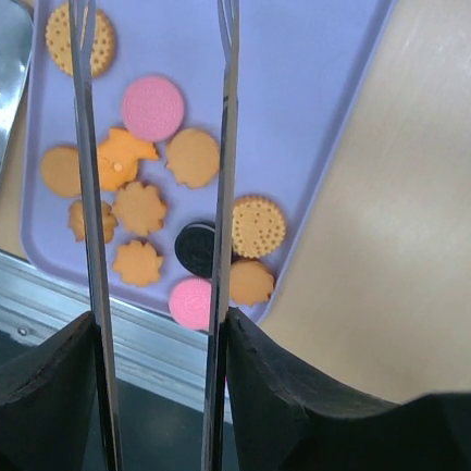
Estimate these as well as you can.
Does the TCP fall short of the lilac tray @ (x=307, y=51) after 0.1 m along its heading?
yes

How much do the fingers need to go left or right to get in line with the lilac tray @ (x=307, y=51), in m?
Maybe 0.090 m to the right.

